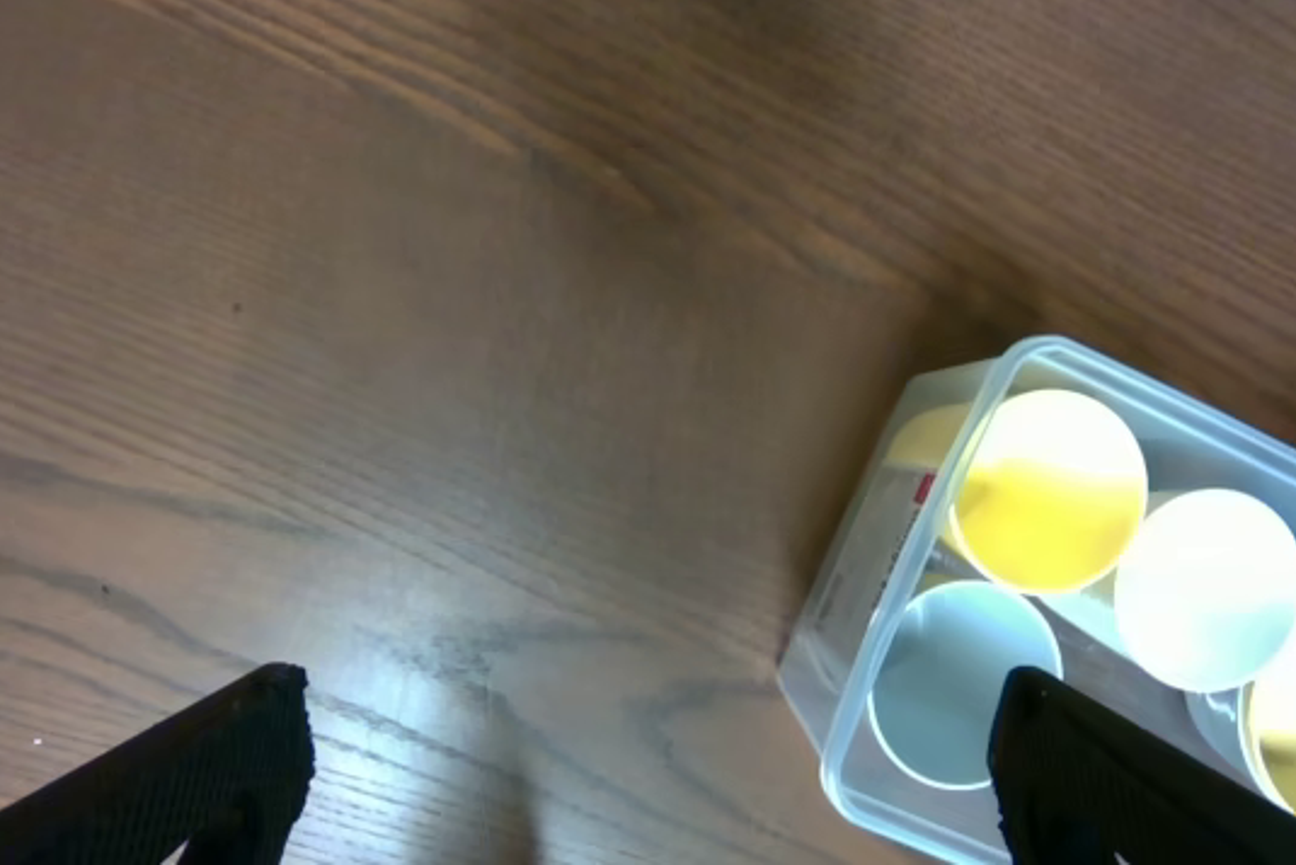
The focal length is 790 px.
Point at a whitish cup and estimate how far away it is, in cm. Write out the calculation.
Pixel: (970, 633)
Edge pixels: (900, 767), (1014, 593)
Apparent span = sqrt((1014 - 900)**2 + (767 - 593)**2) = 208 px
Physical span ~ 7.8 cm
Depth = focal length * physical span / apparent span = 790 * 7.8 / 208 = 29.6 cm
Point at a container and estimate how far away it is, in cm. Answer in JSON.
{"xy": [1207, 451], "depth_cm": 31.3}
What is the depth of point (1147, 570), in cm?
29.6
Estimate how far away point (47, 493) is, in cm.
32.2
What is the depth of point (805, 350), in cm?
36.4
